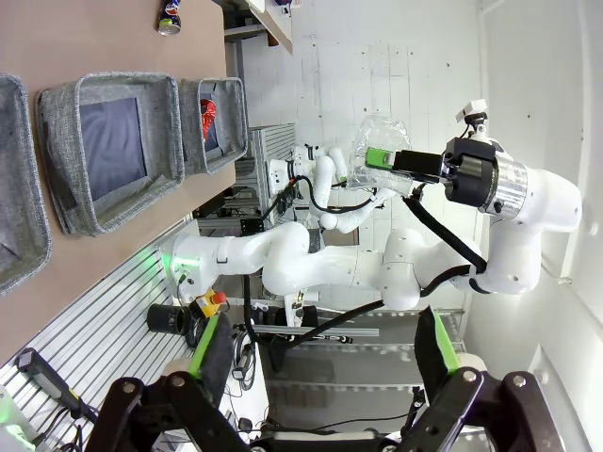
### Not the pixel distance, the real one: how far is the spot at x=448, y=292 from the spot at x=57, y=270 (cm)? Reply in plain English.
In the real scene, the spot at x=448, y=292 and the spot at x=57, y=270 are separated by 432.5 centimeters, point to point.

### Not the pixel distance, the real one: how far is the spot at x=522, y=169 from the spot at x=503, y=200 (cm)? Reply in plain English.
In the real scene, the spot at x=522, y=169 and the spot at x=503, y=200 are separated by 5.7 centimeters, point to point.

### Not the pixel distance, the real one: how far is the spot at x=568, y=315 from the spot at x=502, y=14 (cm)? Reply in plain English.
In the real scene, the spot at x=568, y=315 and the spot at x=502, y=14 are separated by 270.8 centimeters, point to point.

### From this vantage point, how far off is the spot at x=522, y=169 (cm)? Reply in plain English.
The spot at x=522, y=169 is at a depth of 40.0 centimeters.

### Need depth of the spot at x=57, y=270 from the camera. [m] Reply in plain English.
The camera sees the spot at x=57, y=270 at a depth of 0.403 meters.

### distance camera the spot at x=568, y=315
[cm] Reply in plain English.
The spot at x=568, y=315 has a depth from the camera of 177.9 centimeters.

